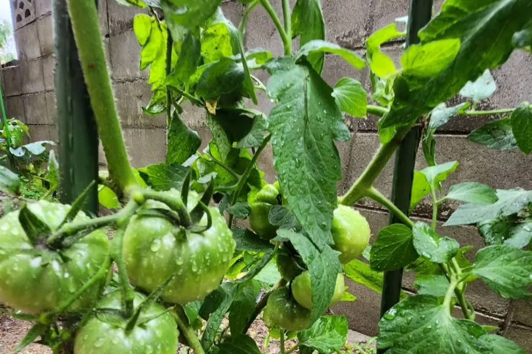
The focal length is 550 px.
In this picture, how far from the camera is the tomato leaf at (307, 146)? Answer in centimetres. Looks like 37.8 centimetres.
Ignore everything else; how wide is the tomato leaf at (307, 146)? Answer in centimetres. Something like 5.2 centimetres.
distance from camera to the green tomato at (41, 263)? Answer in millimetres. I'd say 318 millimetres.
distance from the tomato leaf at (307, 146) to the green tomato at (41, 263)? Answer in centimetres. Estimated: 19.2 centimetres.
